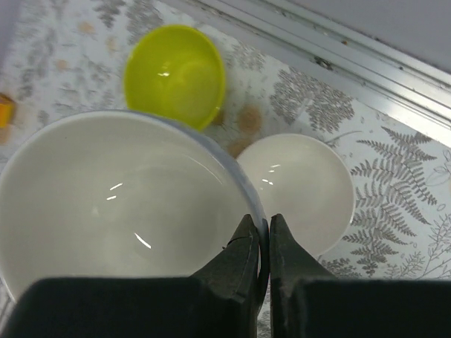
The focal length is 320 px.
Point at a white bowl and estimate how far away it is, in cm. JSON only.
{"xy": [295, 170], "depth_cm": 33.5}
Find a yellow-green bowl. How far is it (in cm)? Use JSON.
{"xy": [174, 83], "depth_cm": 36.6}
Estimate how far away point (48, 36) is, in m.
0.412
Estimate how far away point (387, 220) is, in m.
0.334
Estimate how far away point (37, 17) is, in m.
0.414
